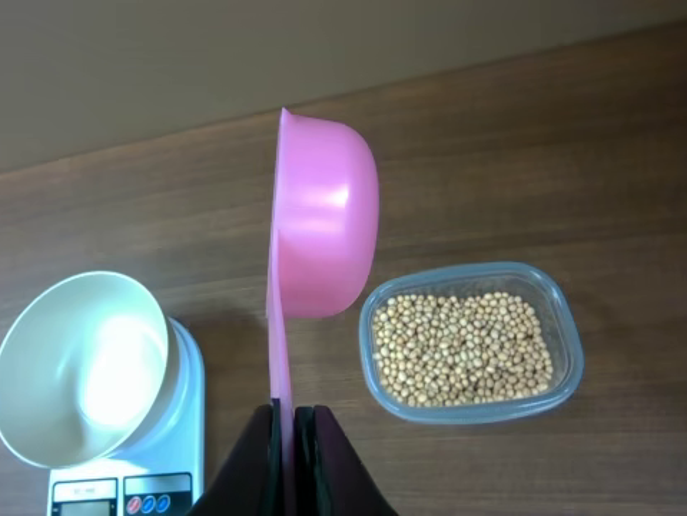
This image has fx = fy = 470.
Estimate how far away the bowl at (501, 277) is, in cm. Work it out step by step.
Physical span ≈ 16.0 cm
Edges: (361, 356), (577, 332)
Apparent span = sqrt((577 - 361)^2 + (356 - 332)^2) = 217 px
Depth = focal length * physical span / apparent span = 470 * 16.0 / 217 = 34.7 cm
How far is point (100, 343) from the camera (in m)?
0.463
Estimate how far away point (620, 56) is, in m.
0.522
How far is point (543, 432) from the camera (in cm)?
38.1
